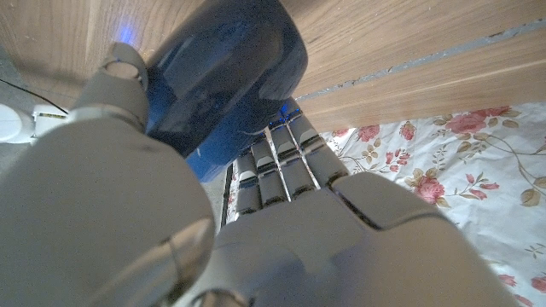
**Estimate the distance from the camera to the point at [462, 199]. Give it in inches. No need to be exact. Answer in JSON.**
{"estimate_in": 16}

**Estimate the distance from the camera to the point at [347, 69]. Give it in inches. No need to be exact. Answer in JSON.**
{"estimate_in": 13}

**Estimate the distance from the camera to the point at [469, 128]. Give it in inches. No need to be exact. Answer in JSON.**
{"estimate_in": 17}

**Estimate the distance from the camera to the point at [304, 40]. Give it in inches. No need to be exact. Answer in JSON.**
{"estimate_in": 10}

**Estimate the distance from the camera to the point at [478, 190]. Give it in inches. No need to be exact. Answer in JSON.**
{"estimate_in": 15}

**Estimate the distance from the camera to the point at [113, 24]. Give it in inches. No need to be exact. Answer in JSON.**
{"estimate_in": 11}

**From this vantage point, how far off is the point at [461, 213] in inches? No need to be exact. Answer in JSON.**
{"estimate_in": 16}

